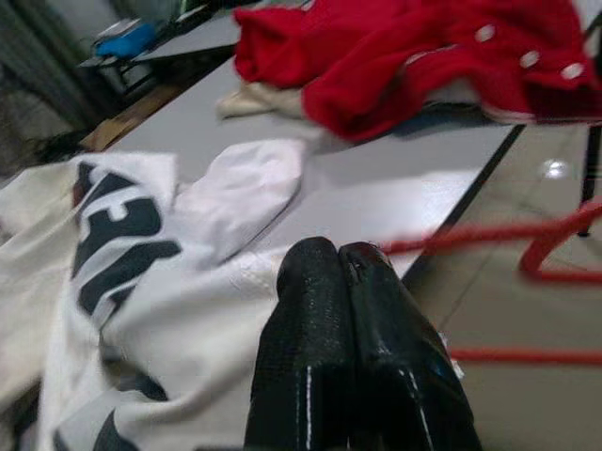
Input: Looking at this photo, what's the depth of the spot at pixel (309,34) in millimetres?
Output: Around 395 millimetres
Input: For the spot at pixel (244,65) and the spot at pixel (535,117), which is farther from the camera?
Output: The spot at pixel (244,65)
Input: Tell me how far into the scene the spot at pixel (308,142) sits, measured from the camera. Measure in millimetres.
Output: Around 447 millimetres
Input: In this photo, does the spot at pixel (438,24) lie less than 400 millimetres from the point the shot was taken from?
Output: Yes
